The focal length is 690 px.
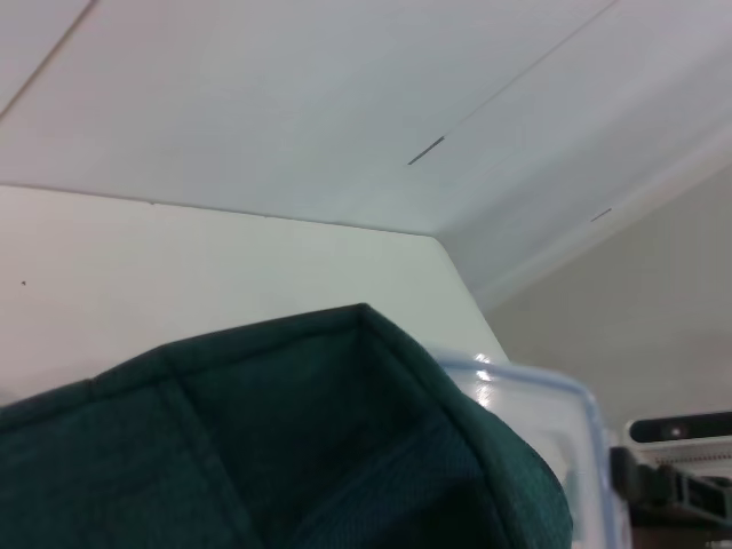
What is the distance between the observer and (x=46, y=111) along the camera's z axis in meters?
0.38

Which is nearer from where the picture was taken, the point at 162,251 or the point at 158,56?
the point at 158,56

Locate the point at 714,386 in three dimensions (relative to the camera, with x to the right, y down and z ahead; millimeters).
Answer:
(692, 211, 1372)

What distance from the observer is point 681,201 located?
135.7 cm

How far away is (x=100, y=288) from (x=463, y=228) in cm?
58.7

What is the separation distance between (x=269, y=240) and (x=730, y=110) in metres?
0.71

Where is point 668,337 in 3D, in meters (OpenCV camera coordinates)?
(0.616, 0.120, 1.400)

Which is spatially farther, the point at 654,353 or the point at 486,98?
the point at 654,353

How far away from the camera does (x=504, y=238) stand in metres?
1.07

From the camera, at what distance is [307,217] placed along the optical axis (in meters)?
0.67

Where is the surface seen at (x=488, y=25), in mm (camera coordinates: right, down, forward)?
(91, -177, 493)

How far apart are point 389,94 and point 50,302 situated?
277mm

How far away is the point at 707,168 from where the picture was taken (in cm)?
124.9

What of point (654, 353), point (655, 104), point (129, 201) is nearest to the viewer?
point (129, 201)

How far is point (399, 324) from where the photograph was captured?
0.72 metres

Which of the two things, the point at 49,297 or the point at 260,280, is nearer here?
the point at 49,297

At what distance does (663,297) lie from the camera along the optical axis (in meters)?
1.39

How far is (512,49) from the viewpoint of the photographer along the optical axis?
0.54 m

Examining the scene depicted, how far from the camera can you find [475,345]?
0.84m

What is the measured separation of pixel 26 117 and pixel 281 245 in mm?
272

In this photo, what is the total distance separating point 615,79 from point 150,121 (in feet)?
1.55

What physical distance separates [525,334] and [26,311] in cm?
127.4

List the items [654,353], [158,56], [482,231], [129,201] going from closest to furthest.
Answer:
[158,56] < [129,201] < [482,231] < [654,353]
